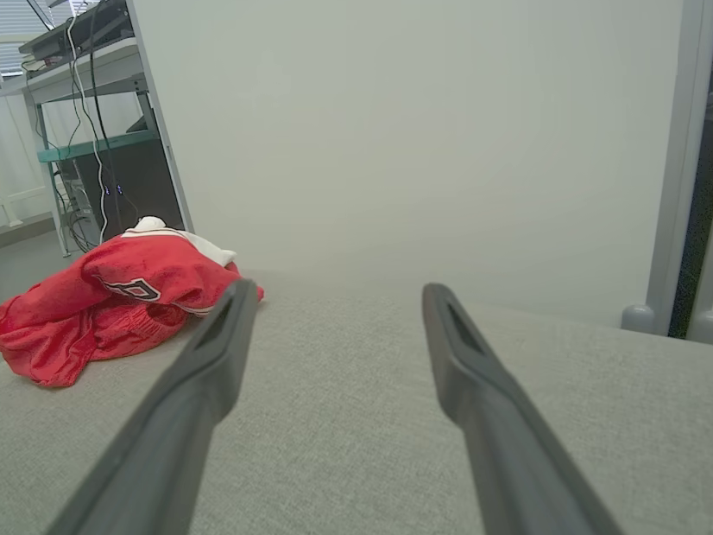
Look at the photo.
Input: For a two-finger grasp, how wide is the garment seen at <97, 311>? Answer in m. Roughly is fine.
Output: 0.10m
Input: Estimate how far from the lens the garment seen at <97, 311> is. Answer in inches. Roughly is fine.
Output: 16in
